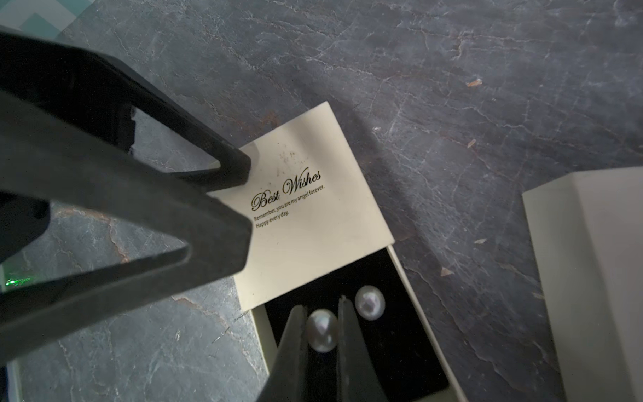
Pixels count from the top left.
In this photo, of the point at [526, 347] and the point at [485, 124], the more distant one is the point at [485, 124].
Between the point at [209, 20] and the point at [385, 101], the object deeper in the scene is the point at [209, 20].
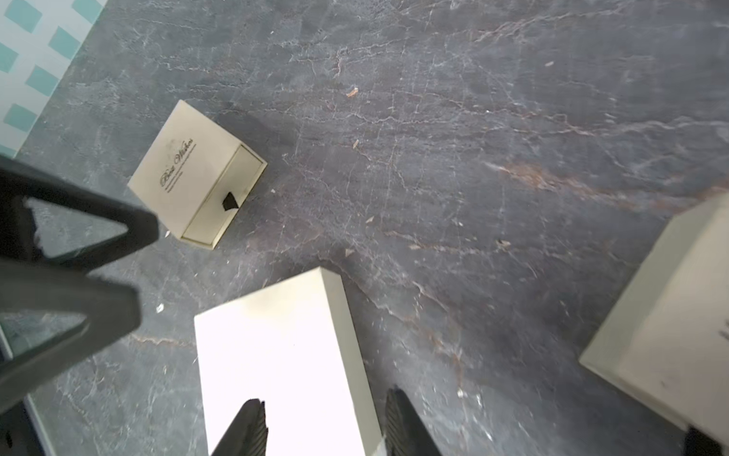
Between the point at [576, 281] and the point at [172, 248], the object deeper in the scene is the point at [172, 248].
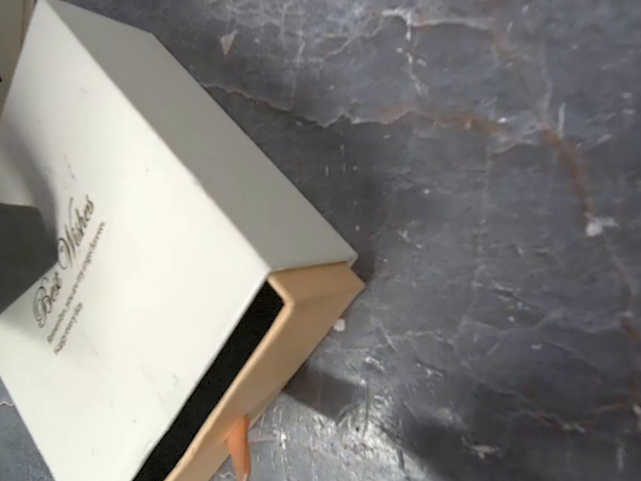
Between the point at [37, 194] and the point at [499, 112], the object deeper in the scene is the point at [37, 194].
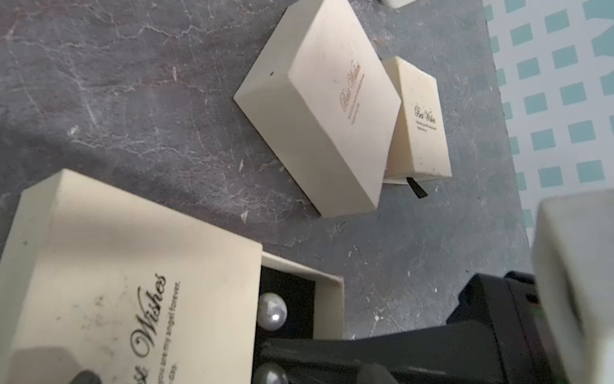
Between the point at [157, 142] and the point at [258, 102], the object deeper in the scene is the point at [258, 102].
